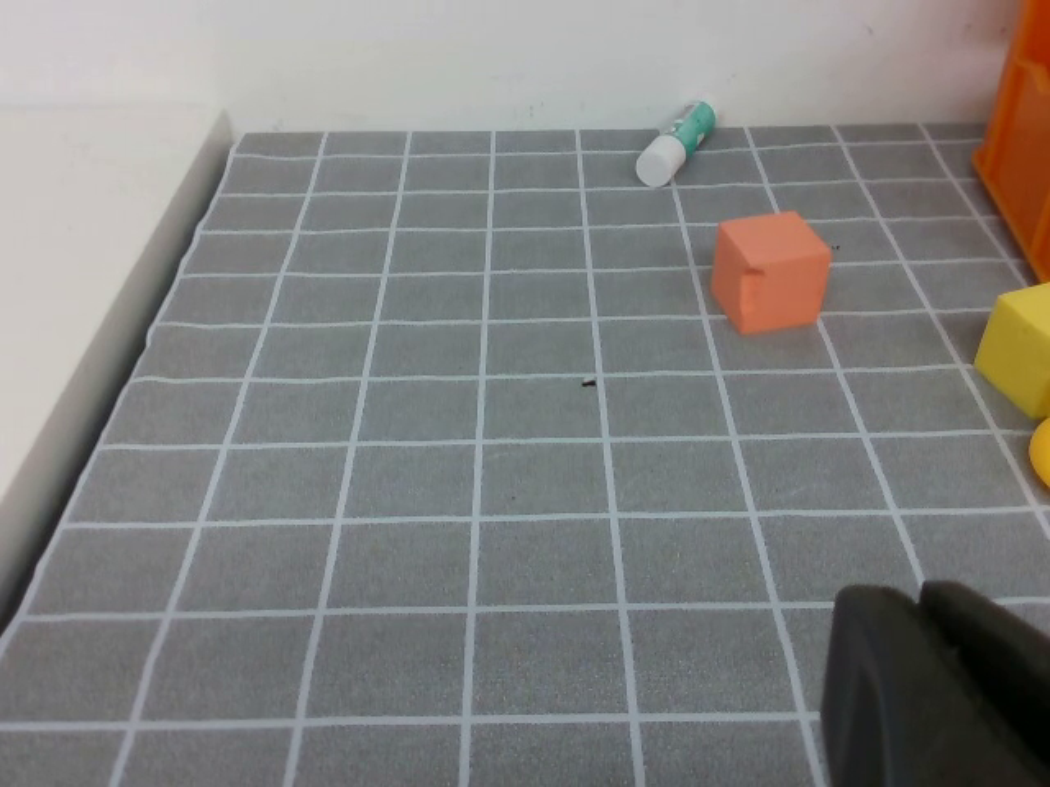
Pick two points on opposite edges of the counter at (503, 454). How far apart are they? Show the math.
True span ≈ 35.2 cm
Edge pixels: (93, 456), (1023, 453)
Span in the image = √((1023 - 93)² + (456 - 453)²) = 930 px
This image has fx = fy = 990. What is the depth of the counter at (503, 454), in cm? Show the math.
Depth = focal length × true span / span in the image = 990 × 35.2 / 930 = 37.5 cm
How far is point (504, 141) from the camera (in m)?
0.574
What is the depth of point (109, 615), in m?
0.326
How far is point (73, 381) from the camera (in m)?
0.400
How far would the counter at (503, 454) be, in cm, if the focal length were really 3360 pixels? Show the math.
Depth = focal length × true span / span in the image = 3360 × 35.2 / 930 = 127.2 cm
